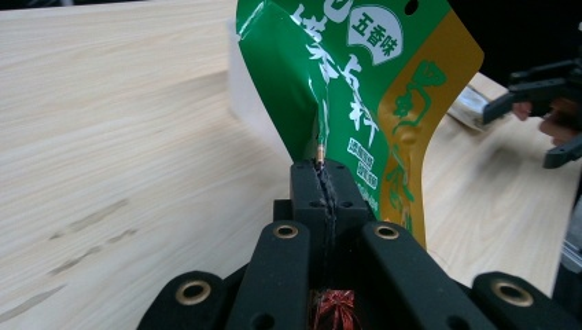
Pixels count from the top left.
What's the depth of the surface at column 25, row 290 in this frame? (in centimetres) From the viewpoint of this photo, the surface at column 25, row 290 is 17.5 cm away.
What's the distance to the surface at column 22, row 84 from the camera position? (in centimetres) The z-distance from the camera to the surface at column 22, row 84 is 27.6 cm.
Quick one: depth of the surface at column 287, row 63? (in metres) The surface at column 287, row 63 is at a depth of 0.120 m.
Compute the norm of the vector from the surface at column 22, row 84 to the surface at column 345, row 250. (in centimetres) As the crow flies, the surface at column 22, row 84 to the surface at column 345, row 250 is 34.4 cm.
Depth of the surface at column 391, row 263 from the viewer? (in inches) The distance from the camera to the surface at column 391, row 263 is 2.4 in.
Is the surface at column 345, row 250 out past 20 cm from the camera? No
